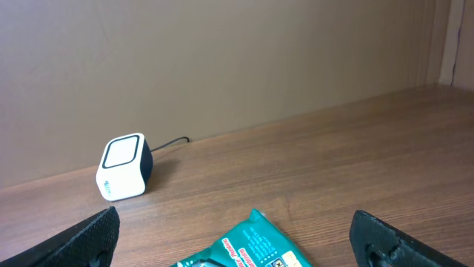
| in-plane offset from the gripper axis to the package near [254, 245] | Right 2.1 cm and down 15.5 cm |
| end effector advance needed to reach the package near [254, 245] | 12.0 cm |
